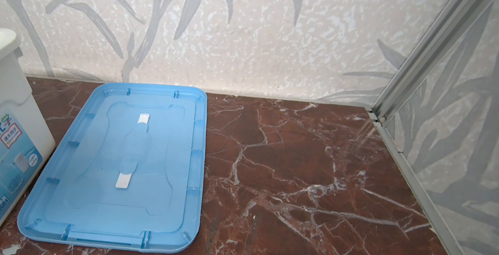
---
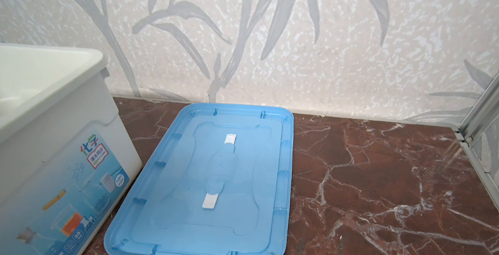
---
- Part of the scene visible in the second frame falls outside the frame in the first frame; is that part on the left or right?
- left
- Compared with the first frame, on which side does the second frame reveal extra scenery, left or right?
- left
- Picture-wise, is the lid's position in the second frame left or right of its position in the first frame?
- right
